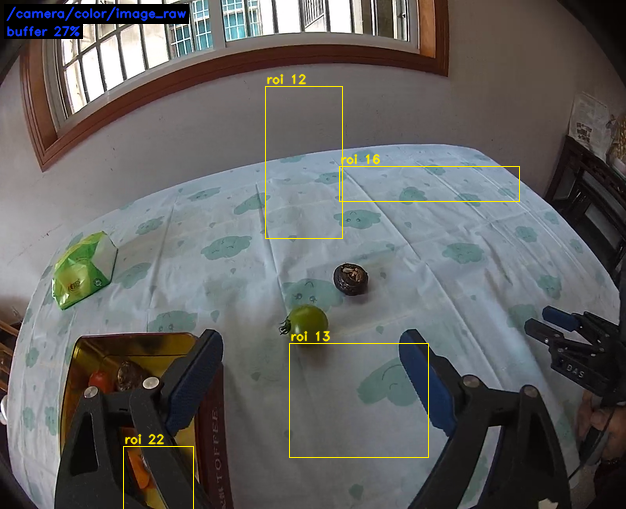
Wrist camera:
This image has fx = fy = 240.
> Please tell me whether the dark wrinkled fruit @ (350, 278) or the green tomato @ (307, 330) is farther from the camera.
The dark wrinkled fruit
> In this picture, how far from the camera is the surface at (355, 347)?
20.9 cm
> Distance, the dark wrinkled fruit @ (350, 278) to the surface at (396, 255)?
8.3 cm
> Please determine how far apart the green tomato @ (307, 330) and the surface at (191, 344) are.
10.1 cm
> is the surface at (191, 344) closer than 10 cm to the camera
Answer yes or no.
No
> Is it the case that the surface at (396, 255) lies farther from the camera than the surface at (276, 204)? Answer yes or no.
No
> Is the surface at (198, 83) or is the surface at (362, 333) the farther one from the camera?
The surface at (198, 83)
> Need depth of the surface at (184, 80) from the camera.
45.1 cm
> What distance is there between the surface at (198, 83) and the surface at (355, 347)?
73.4 cm
